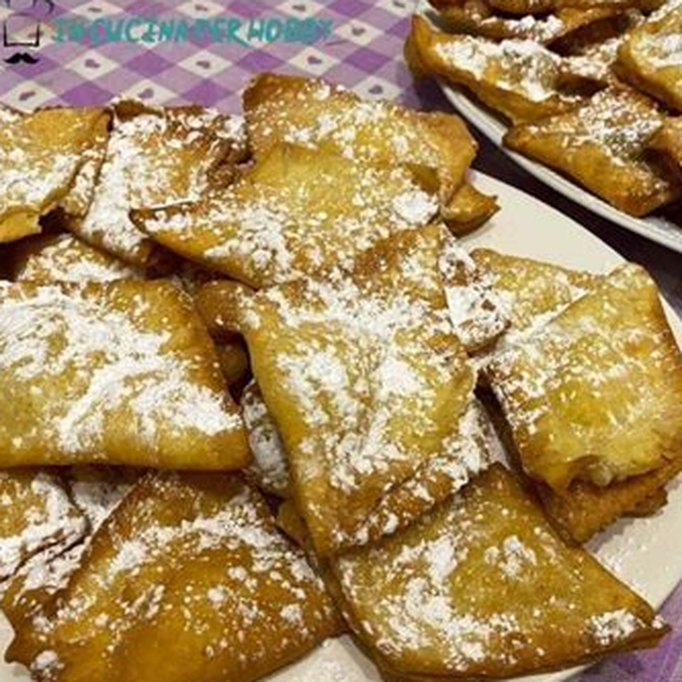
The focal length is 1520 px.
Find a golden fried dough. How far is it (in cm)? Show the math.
Location: (486, 592)
Opposite edges: (330, 580), (654, 613)
Size in the image = sqrt((654 - 330)**2 + (613 - 580)**2) = 326 px
Physical size ~ 8.5 cm
Depth = focal length * physical size / size in the image = 1520 * 8.5 / 326 = 39.6 cm
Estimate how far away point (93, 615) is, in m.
0.387
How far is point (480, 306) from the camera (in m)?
0.442
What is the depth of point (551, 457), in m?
0.417
